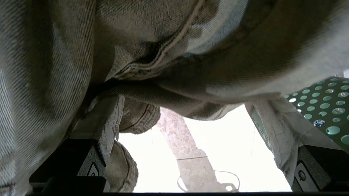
Is the spot at pixel (330, 116) more distant from the camera than 100 mm?

yes

How far is the spot at pixel (326, 119) located from the spot at pixel (312, 108)? No need to be exact. Tell me briefly.

Close to 48 mm.

What depth would a depth sensor at the camera report for the spot at pixel (326, 119)? No need to be exact. Tell me briefly.

Approximately 324 mm.

Give the depth of the spot at pixel (312, 108) relative to the camera. No need to be exact. Answer in a sentence.

The depth is 367 mm.

Which has more distance from the camera: the spot at pixel (302, 101) or the spot at pixel (134, 152)? Answer in a sentence.

The spot at pixel (134, 152) is further away.

Give an estimate of the distance between the spot at pixel (302, 101) and the spot at pixel (134, 152). No need to be exact. Answer in a sentence.

It comes to 475 mm.

Range to the spot at pixel (169, 113)? No need to be exact. Answer in a sentence.

The camera is 528 mm from the spot at pixel (169, 113).

Straight-line distance, the spot at pixel (169, 113) to the spot at pixel (330, 116)? No need to be exact. Answer in a sentence.

They're about 368 mm apart.

